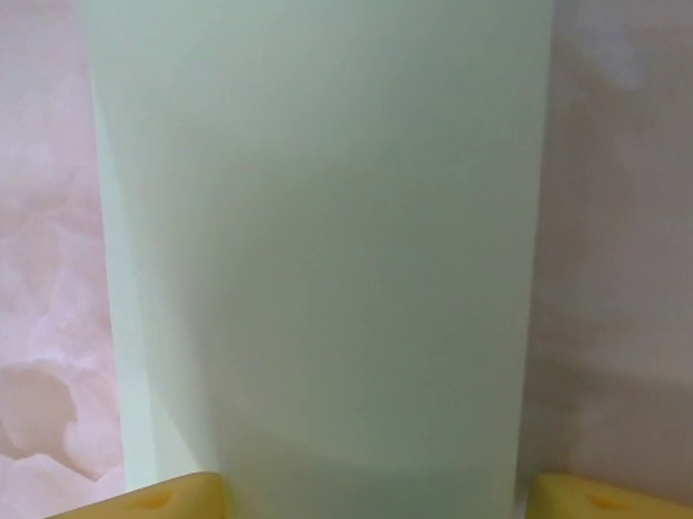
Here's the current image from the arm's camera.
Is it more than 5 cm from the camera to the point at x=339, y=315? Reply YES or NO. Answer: YES
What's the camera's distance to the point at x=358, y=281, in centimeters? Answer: Somewhere near 8.9 cm.
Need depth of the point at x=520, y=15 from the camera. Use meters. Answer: 0.075 m, roughly.
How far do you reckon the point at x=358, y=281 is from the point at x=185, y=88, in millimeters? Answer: 43 mm
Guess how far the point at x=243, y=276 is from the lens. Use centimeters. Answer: About 9.8 cm.
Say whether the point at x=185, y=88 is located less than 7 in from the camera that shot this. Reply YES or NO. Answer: YES
